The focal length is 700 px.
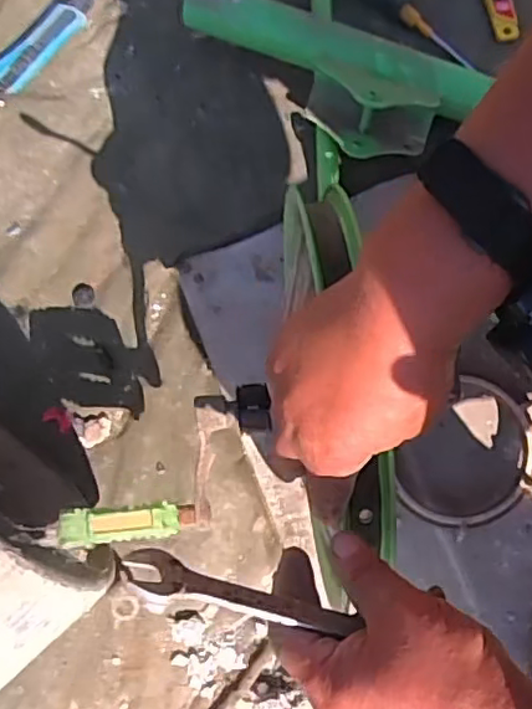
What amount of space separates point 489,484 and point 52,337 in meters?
0.467

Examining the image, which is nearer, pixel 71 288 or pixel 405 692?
pixel 405 692

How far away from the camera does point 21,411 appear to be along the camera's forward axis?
2.360 ft

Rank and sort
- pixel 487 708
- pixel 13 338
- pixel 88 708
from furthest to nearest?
pixel 13 338
pixel 88 708
pixel 487 708

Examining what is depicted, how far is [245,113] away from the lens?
0.784 m

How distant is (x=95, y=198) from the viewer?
2.556 ft

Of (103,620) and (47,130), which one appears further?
(47,130)

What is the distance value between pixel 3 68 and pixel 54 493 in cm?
46.1

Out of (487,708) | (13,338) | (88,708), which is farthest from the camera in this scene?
(13,338)

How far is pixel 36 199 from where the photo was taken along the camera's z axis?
2.586 ft

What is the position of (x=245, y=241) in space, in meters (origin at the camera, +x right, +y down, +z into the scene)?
(-0.019, -0.113, 0.736)

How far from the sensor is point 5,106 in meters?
0.810

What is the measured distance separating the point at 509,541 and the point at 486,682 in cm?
40.6

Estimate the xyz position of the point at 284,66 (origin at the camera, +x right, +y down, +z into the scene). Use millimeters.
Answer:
(22, -301, 766)

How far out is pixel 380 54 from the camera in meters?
0.706

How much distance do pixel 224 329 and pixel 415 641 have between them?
1.545ft

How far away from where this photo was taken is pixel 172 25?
2.608 ft

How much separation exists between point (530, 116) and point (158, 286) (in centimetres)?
51.2

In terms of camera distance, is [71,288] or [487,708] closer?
[487,708]

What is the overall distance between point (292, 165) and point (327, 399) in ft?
1.659

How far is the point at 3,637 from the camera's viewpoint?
501 mm

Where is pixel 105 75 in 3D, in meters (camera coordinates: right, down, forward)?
(-0.173, -0.303, 0.817)

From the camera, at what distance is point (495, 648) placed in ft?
0.925
